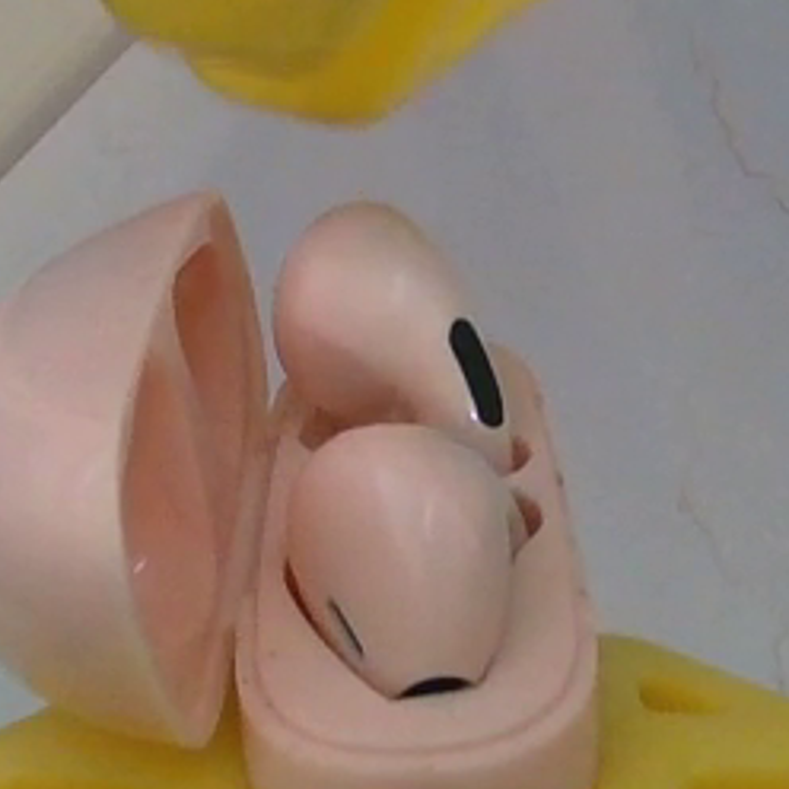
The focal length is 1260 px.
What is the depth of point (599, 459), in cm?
36.0
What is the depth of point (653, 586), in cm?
32.0
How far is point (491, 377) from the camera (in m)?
0.08
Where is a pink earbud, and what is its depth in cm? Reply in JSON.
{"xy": [373, 332], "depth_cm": 8.2}
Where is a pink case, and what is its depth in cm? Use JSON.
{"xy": [106, 466], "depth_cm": 6.0}
